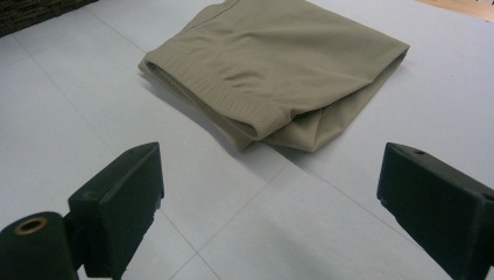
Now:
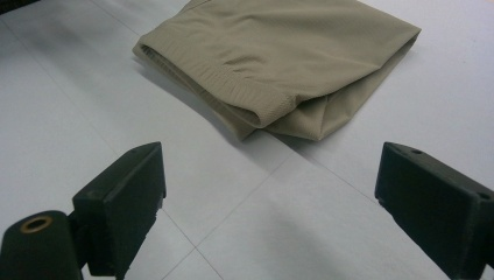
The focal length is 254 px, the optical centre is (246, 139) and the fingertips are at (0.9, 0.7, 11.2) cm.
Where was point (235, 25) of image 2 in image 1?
[235, 42]
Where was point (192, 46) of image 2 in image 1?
[194, 62]
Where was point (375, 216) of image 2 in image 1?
[367, 223]
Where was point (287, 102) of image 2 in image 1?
[282, 115]
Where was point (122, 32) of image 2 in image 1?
[129, 48]
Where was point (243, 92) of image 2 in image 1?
[242, 106]
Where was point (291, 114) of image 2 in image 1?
[287, 127]
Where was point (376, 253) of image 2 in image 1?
[368, 258]
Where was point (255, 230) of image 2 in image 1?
[253, 236]
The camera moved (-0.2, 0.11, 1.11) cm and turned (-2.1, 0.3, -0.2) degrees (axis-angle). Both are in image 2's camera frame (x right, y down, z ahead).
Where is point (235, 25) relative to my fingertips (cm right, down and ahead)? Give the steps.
Match in image 1: (235, 42)
Lens distortion: small
Corrected for the turn = (235, 42) rotated by (2.1, -0.3, 0.2) degrees = (234, 31)
Disparity in y = 31 - 25 = 6 px, too small to triangulate
Estimated depth ≈ 23.0 cm
Right of the camera = (x - centre x) * depth / focal length = (235 - 246) * 23.0 / 254 = -1.0 cm
Down from the camera = (y - centre y) * depth / focal length = (25 - 139) * 23.0 / 254 = -10.3 cm
From the fingertips = (right, down, depth) - fingertips = (-1.0, -10.3, 23.0) - (0.9, 0.7, 11.2) = (-1.9, -11.0, 11.8) cm
Would closing now pinch that exact spot? no
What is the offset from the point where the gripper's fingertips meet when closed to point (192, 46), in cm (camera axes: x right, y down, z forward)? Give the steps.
Match in image 1: (194, 62)
Lens distortion: small
Corrected for the turn = (194, 62) rotated by (2.1, -0.3, 0.2) degrees = (192, 51)
Disparity in y = 51 - 46 = 5 px, too small to triangulate
Estimated depth ≈ 20.1 cm
Right of the camera = (x - centre x) * depth / focal length = (192 - 246) * 20.1 / 254 = -4.3 cm
Down from the camera = (y - centre y) * depth / focal length = (46 - 139) * 20.1 / 254 = -7.4 cm
From the fingertips = (right, down, depth) - fingertips = (-4.3, -7.4, 20.1) - (0.9, 0.7, 11.2) = (-5.2, -8.1, 8.9) cm
Would closing now pinch that exact spot? no
